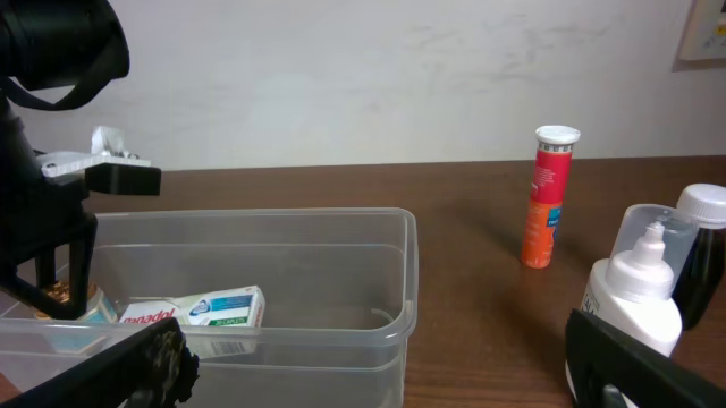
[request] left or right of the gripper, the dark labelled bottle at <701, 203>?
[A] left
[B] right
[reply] B
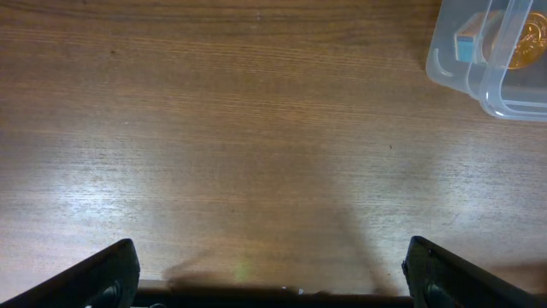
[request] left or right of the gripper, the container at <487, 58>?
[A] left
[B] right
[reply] B
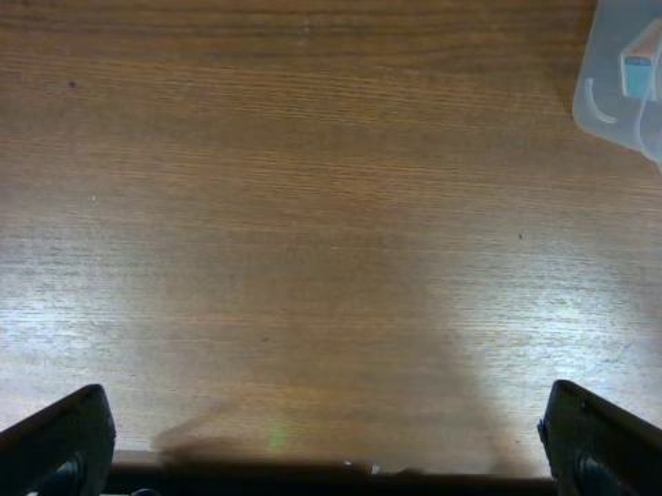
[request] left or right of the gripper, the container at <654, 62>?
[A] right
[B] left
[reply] A
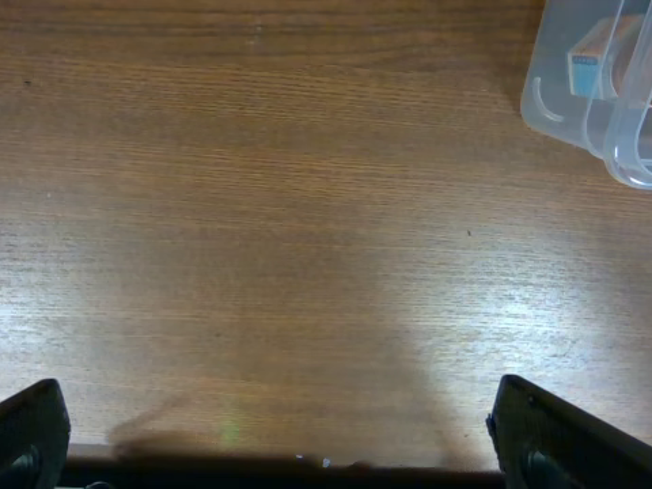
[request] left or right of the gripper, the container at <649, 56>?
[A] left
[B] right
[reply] B
